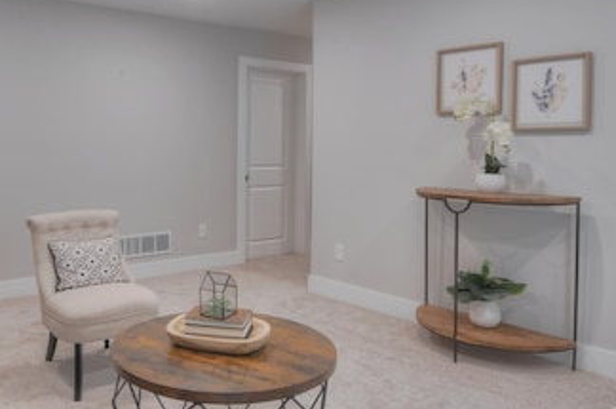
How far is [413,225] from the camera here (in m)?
4.06

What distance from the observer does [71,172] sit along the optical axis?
4518 mm

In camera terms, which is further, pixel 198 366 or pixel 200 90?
pixel 200 90

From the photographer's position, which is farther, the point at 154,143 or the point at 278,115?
the point at 278,115

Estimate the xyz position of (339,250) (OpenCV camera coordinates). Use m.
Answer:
(0.22, 0.35, 4.52)

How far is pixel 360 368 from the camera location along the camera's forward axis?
321 centimetres

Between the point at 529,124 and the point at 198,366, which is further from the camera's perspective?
the point at 529,124

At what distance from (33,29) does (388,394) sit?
3.70 metres

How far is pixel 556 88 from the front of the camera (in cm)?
335

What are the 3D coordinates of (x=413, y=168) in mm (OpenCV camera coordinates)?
(703, -261, 4019)

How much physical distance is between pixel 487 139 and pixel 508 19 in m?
0.73

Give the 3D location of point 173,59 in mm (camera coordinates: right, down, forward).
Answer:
(-1271, -1365, 5089)

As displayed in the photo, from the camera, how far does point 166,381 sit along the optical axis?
1735 mm

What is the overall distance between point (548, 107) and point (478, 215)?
0.77 metres

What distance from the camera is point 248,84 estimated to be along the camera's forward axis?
18.8ft

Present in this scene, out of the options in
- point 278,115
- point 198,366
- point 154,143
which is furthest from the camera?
point 278,115

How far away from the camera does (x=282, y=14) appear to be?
5038mm

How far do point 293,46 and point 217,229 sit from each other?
2.19 meters

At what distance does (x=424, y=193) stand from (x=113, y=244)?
74.1 inches

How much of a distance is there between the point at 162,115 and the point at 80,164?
0.91 metres

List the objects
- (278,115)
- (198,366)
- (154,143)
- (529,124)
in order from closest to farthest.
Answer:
(198,366) → (529,124) → (154,143) → (278,115)

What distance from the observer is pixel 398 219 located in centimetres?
414

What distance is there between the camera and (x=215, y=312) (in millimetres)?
2115
